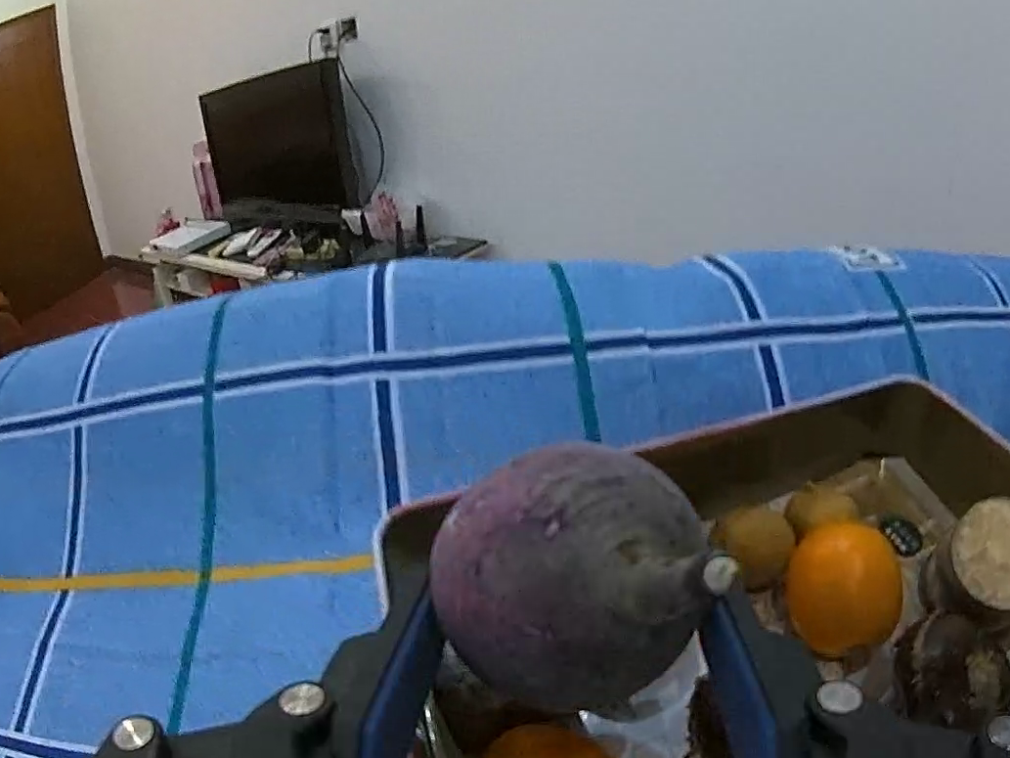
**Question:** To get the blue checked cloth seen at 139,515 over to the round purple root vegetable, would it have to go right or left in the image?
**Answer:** Right

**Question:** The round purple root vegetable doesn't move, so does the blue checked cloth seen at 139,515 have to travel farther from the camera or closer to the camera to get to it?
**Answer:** Closer

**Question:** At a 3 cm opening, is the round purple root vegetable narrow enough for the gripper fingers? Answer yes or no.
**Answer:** No

